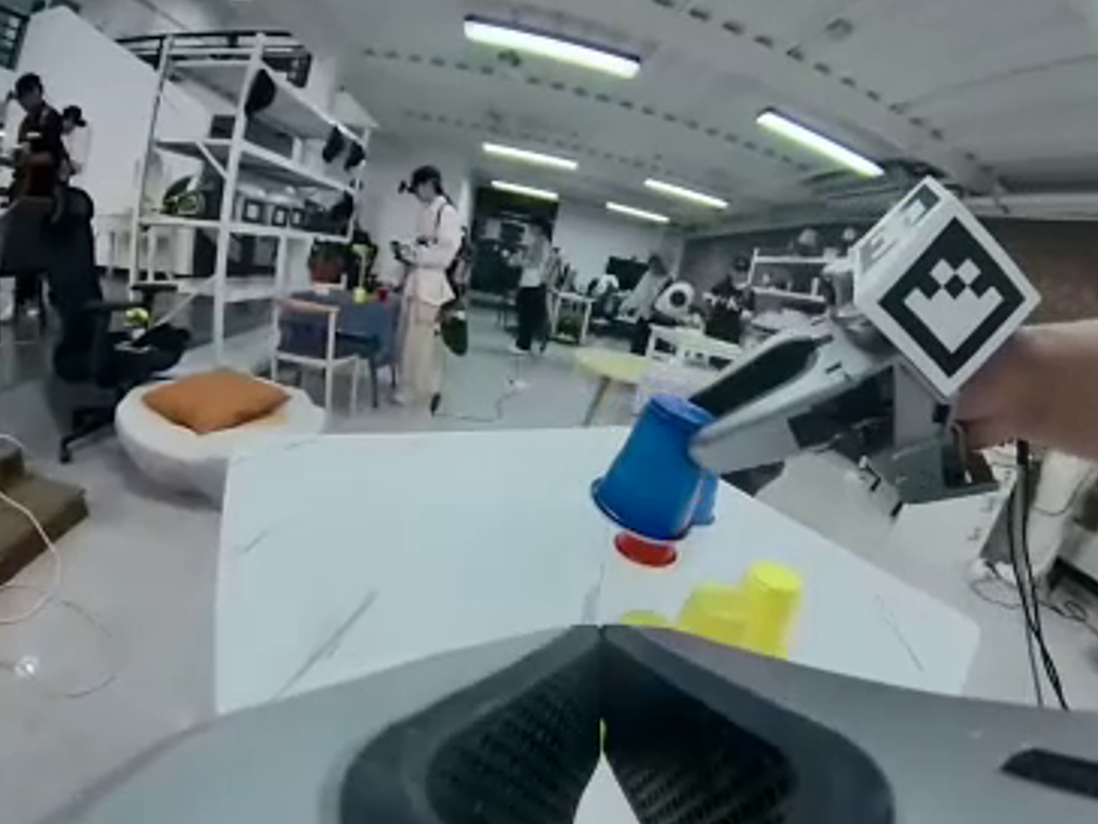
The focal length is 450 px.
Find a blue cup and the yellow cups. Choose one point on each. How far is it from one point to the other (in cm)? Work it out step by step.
Blue cup: at (656, 472), depth ≈ 27.5 cm
Yellow cups: at (731, 608), depth ≈ 30.2 cm
Difference in the image plane ≈ 12.0 cm
Depth difference = 30.2 − 27.5 = 2.7 cm
Straight-line distance = √(difference in the image plane² + depth difference²) = √(12.0² + 2.7²) = 12.3 cm
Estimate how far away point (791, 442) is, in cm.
22.6
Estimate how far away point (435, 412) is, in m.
2.905
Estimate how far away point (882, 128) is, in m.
2.859
